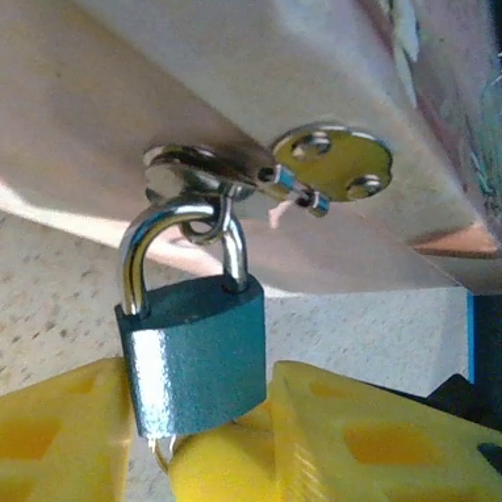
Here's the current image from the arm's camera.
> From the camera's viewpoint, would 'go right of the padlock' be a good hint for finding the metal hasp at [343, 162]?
yes
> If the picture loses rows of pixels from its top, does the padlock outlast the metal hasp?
yes
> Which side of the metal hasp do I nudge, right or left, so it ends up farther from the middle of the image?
left
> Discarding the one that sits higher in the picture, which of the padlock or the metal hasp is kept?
the padlock
